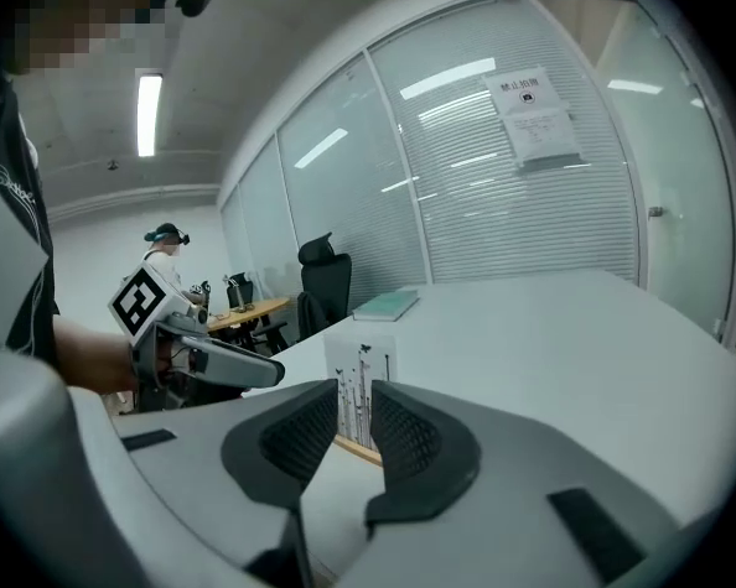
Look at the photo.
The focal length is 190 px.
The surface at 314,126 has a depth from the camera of 110.9cm.
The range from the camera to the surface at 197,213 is 242.0cm.
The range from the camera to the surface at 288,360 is 45.8cm.
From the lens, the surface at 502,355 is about 29.6cm away.
